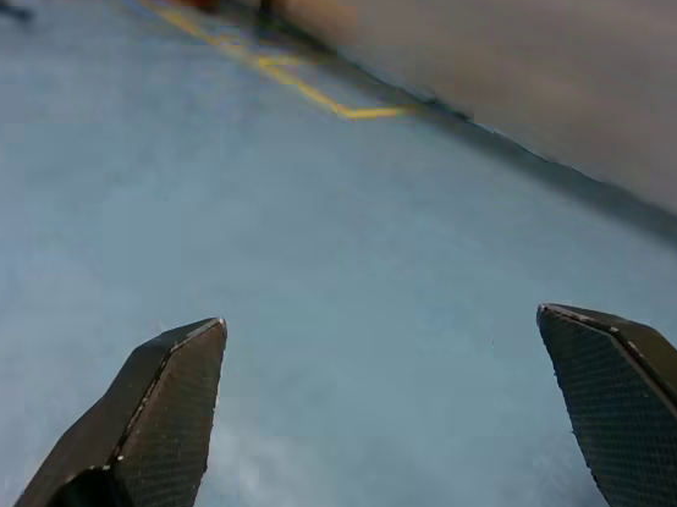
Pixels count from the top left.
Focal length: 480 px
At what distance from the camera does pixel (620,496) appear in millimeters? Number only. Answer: 76
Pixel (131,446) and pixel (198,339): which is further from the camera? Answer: pixel (198,339)
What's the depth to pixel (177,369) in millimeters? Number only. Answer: 78
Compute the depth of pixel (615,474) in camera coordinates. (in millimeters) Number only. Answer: 77
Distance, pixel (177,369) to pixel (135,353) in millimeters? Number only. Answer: 8
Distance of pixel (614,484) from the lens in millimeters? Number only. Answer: 78
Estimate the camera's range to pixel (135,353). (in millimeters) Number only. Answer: 80
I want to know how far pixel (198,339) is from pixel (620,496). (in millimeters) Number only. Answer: 76
